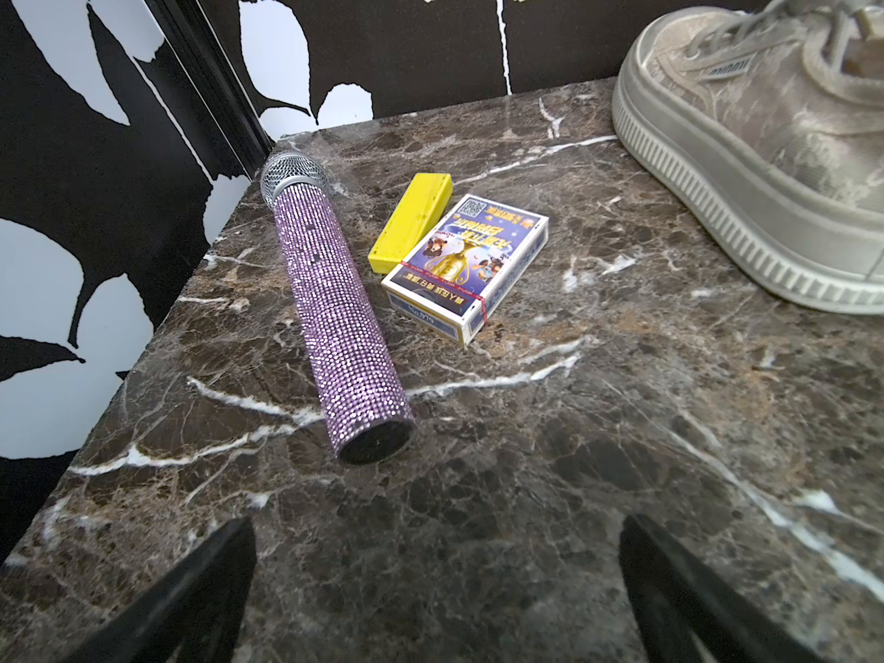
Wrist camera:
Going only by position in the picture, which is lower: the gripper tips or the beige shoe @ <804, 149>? The gripper tips
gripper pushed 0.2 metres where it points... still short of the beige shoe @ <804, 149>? No
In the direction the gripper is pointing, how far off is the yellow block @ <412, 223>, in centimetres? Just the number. 19.0
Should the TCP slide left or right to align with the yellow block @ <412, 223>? left
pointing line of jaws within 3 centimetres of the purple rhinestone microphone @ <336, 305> No
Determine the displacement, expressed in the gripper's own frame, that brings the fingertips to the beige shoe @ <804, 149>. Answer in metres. right by 0.158; up by 0.078; forward by 0.108
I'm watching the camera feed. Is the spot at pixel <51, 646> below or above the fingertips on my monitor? Below
